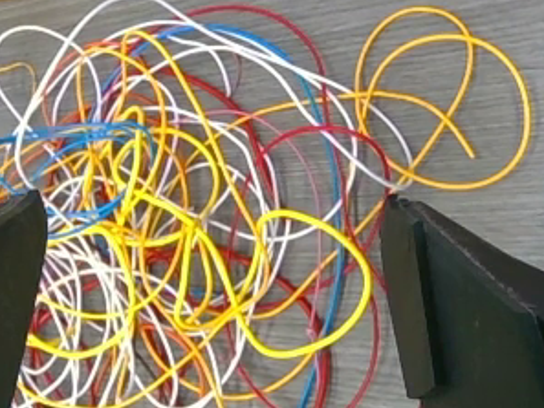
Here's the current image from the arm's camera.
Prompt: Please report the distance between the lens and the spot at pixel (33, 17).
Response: 41.7 centimetres

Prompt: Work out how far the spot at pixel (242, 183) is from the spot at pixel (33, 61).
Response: 16.5 centimetres

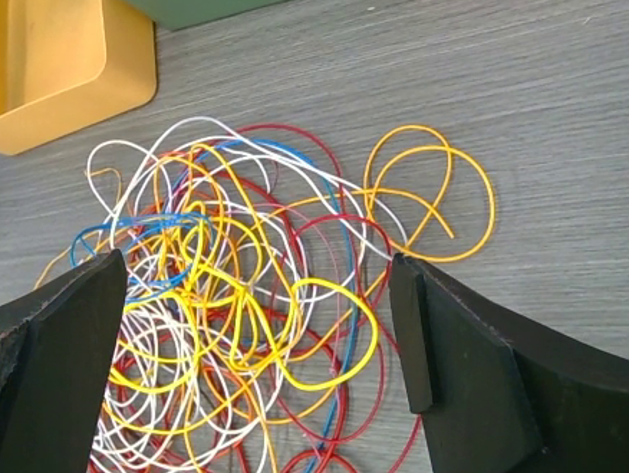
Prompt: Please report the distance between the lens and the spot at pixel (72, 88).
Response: 38.1 centimetres

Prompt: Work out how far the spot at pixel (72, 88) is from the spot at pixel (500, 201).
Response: 29.3 centimetres

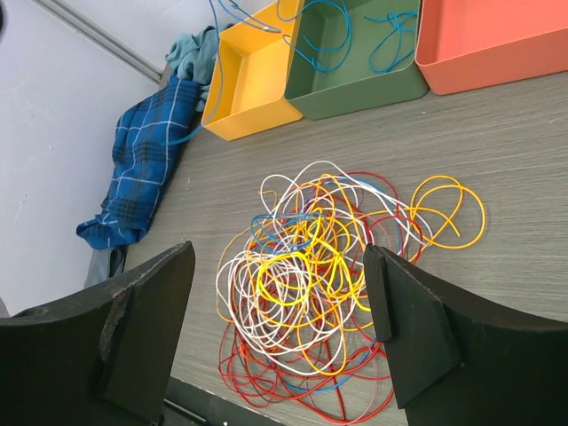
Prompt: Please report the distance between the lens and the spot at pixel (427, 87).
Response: 40.2 centimetres

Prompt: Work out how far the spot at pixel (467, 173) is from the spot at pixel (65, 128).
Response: 82.2 centimetres

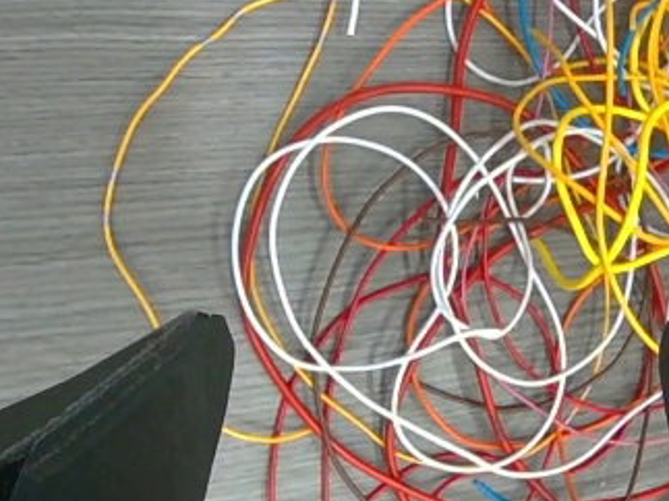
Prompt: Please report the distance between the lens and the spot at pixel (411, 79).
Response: 26.3 centimetres

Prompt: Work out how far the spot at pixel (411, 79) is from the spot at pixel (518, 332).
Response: 9.5 centimetres

